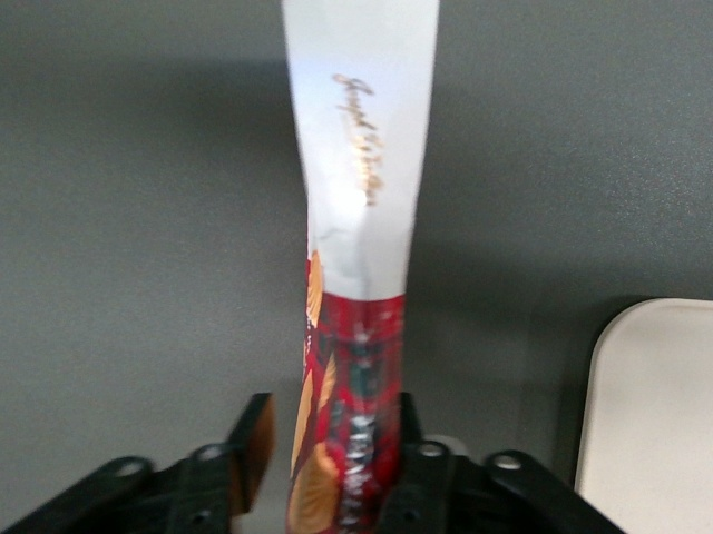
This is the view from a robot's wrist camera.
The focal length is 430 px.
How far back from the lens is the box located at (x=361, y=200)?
approximately 9.6 centimetres

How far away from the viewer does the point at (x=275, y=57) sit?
approximately 20.1 centimetres

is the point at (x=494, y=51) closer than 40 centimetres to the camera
yes

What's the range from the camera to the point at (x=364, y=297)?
approximately 10.0 centimetres

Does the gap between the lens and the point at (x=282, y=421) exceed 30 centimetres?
no

